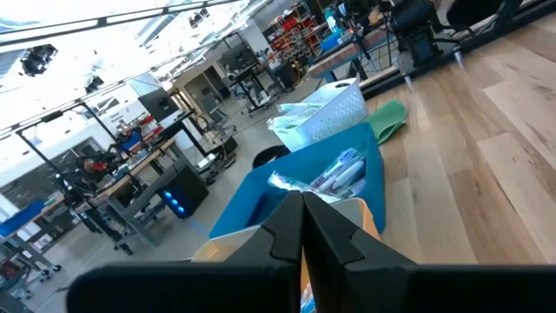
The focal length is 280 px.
Query: Find the distance between point [363, 49] and the camera.
A) 3.6 feet
B) 2.4 feet
C) 5.5 feet
D) 1.6 feet
Result: C)
Query: Estimate how far from the lens point [519, 108] is.
A) 2.4 feet
B) 1.2 feet
C) 1.7 feet
Result: B)
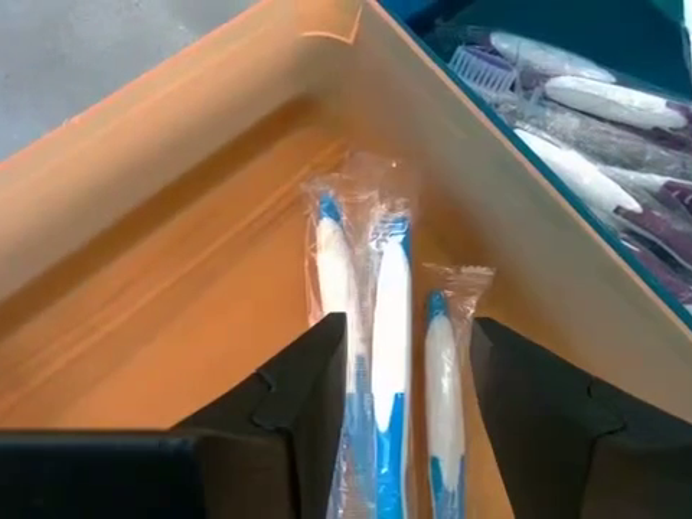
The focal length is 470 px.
Query: Find the distance between point [423, 492] and the camera.
A) 0.4 feet
B) 0.5 feet
Result: B)
Query: Estimate how far from the lens point [430, 263] is.
A) 1.0 feet
B) 0.6 feet
Result: B)
